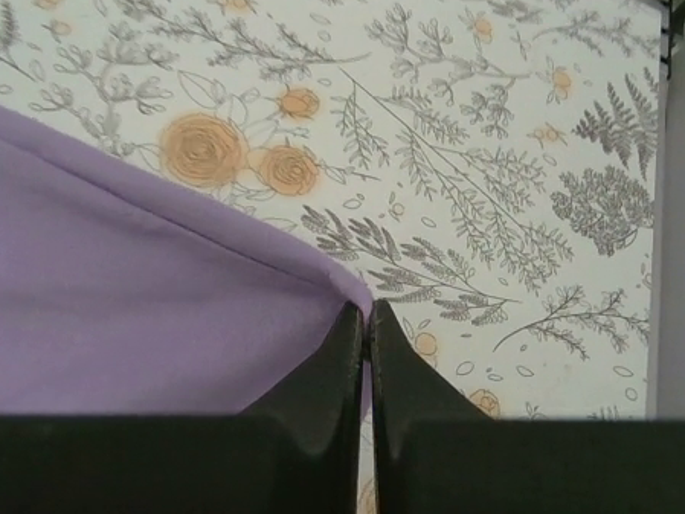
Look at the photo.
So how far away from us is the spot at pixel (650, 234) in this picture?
Approximately 0.329 m
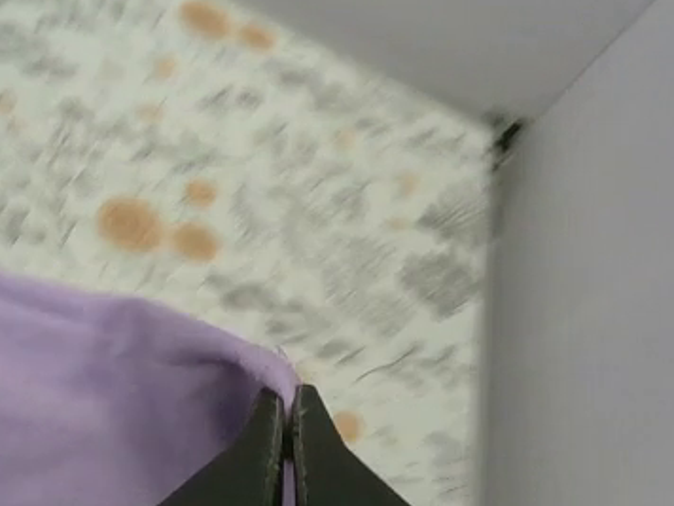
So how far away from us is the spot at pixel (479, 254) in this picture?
Approximately 0.560 m
